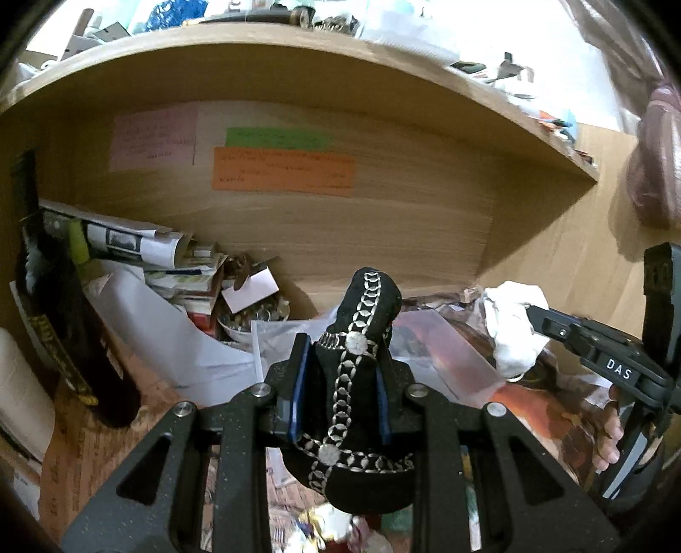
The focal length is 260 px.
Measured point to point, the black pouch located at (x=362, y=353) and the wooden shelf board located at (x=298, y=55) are 17.4 centimeters apart.
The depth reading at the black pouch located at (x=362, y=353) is 9.2 centimeters.
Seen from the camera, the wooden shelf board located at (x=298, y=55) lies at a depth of 12.1 centimeters.
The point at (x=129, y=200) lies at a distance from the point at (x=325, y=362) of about 38.5 centimeters.
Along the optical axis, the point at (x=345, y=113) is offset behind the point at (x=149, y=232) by 11.4 centimeters.
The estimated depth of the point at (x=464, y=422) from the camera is 6.8 centimeters.
